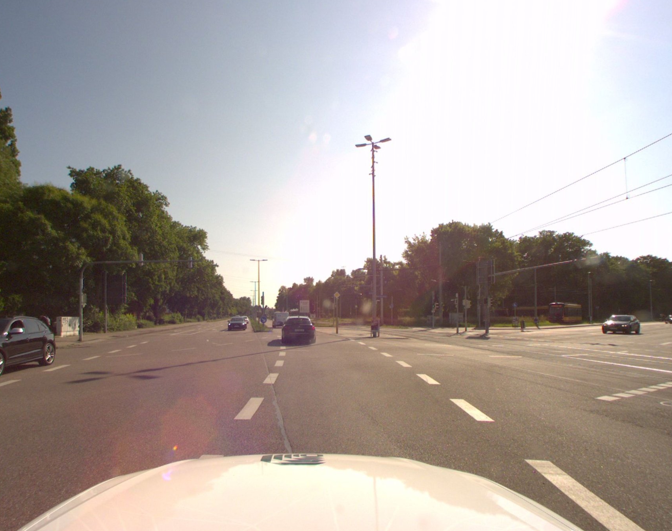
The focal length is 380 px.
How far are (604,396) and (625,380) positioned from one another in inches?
129

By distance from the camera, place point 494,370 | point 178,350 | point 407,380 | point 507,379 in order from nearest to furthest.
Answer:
point 407,380, point 507,379, point 494,370, point 178,350

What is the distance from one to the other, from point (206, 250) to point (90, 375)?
6184cm

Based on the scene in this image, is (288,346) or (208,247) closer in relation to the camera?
(288,346)

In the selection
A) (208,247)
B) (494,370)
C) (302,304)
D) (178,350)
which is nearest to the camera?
(494,370)

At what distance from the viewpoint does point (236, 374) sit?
9.51 metres

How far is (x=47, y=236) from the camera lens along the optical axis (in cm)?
2373

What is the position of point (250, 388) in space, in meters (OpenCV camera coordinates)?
(-1.84, 2.57, 7.71)

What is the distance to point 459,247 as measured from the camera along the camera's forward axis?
245ft

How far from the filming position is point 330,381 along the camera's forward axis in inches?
342

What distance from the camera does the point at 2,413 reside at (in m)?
5.42

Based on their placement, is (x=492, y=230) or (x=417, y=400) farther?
(x=492, y=230)

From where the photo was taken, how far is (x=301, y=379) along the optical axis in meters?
8.97

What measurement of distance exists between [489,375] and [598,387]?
2222 mm

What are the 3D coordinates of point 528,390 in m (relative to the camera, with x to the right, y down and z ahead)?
(3.95, 2.61, 8.34)

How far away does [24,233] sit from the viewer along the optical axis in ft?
78.2

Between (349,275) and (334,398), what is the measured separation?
4873 cm

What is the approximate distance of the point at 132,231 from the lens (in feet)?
113

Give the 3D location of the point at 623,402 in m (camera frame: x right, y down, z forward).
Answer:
(5.14, 2.50, 7.45)

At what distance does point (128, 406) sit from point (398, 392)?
5.14 m

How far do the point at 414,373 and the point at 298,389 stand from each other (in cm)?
386

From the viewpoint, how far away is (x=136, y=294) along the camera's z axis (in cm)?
4624

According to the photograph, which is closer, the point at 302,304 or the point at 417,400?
the point at 417,400
